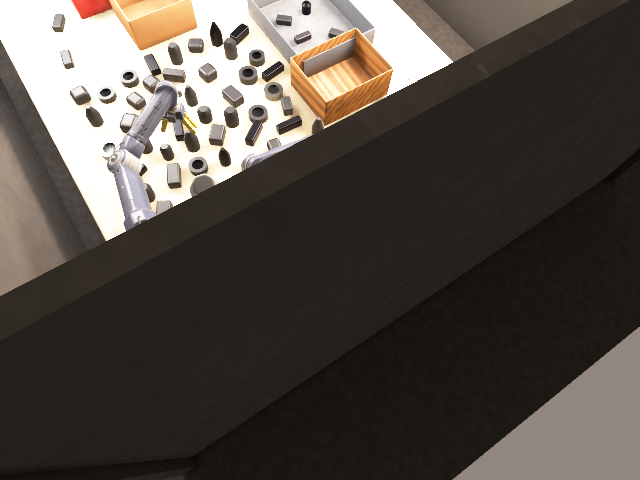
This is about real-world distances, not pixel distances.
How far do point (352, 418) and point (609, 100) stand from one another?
1962 millimetres

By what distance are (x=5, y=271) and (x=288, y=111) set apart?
1.482 meters

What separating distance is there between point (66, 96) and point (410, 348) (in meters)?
2.346

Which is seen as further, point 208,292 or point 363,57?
point 363,57

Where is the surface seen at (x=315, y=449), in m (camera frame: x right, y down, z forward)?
(-0.024, 1.120, 2.486)

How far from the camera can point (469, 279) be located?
291.8cm

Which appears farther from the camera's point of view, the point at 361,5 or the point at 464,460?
the point at 361,5

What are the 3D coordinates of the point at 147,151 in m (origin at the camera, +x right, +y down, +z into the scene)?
(-0.857, -0.440, 2.310)

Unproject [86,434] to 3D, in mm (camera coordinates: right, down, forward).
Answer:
(-498, 415, 993)

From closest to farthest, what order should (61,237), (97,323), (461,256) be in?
(97,323)
(461,256)
(61,237)

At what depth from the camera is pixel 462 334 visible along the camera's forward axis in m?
2.774

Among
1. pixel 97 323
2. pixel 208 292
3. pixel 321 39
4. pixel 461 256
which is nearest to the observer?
pixel 97 323

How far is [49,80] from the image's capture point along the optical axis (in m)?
2.490

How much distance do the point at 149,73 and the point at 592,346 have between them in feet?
9.834

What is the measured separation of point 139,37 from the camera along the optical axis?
2523 millimetres

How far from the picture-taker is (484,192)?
134.0cm

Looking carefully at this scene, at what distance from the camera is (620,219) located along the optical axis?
3140 mm

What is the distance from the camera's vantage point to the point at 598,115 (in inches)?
54.77

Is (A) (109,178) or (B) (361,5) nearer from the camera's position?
(A) (109,178)

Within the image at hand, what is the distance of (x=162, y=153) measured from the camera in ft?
7.420

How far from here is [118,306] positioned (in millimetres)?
606

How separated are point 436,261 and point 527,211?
70.4cm

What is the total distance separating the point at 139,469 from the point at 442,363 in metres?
1.728
